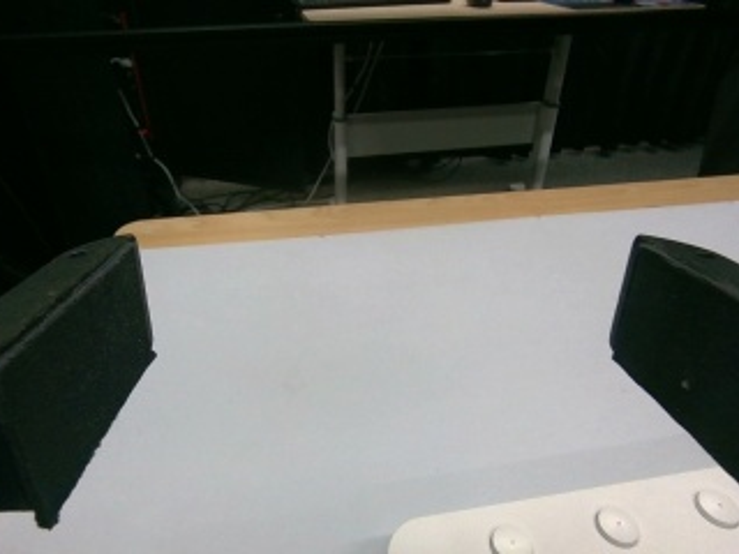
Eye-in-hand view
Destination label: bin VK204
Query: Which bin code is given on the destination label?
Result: The destination label gives the bin code VK204.
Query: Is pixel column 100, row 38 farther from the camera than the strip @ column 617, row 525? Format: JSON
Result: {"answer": true}
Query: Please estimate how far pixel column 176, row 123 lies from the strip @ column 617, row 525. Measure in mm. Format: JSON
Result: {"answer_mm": 2191}
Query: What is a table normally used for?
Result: Holding things on its top
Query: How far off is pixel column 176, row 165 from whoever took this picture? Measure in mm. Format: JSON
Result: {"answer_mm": 2149}
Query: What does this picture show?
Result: Two dark gripper fingers are held over a pale tabletop with a wooden edge, with a white object bearing round discs at the bottom and another desk in the dark background.
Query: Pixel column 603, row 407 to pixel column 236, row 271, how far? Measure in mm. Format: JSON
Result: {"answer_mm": 275}
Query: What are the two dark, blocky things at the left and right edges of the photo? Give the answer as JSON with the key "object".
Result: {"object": "gripper fingers"}
